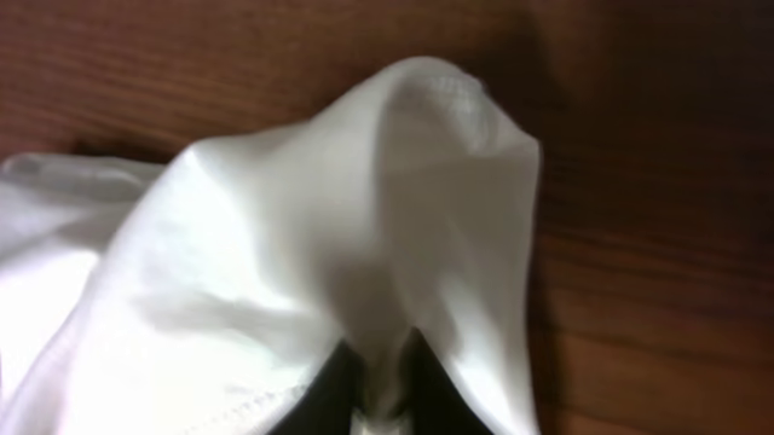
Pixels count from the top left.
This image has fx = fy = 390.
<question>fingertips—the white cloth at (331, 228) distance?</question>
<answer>about 4.7 centimetres</answer>
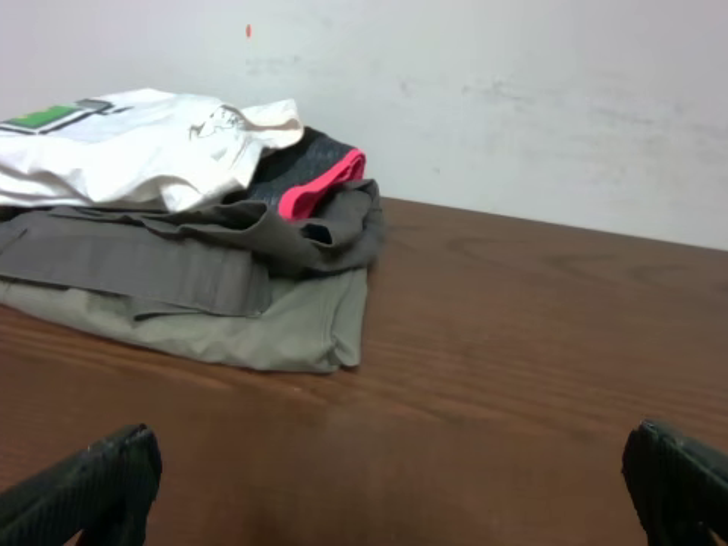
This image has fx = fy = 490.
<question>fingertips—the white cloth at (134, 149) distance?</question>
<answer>about 32.8 centimetres</answer>
